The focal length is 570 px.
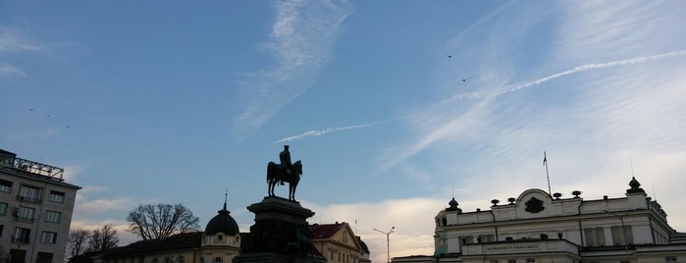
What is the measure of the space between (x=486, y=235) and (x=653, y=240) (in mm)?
15370

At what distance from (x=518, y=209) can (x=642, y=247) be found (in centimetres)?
1308

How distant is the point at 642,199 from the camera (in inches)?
2063

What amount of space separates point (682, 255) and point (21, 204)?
6380cm

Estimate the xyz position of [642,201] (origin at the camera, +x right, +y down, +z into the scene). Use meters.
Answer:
(27.58, 6.47, 52.31)

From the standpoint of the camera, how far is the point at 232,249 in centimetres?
6938

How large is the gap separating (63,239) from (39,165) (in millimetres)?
9302

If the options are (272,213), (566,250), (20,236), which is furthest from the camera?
(20,236)

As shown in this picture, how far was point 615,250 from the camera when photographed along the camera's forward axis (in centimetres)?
4984

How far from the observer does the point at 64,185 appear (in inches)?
2618

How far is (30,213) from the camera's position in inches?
2452

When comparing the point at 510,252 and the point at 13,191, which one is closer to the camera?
the point at 510,252

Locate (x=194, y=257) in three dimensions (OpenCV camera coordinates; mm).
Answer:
(-18107, 15409, 69375)

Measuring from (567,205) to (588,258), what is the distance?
6433 mm

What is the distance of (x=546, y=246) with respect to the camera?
48.5m

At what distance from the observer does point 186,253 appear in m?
70.1

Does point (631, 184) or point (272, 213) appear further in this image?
point (631, 184)

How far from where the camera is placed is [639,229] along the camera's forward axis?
5166 cm

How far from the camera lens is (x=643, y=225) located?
169 feet

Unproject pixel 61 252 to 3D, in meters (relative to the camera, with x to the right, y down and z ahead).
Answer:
(-31.94, 13.74, 64.38)

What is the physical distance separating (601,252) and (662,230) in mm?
11615

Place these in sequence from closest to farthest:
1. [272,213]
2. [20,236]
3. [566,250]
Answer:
[272,213] → [566,250] → [20,236]
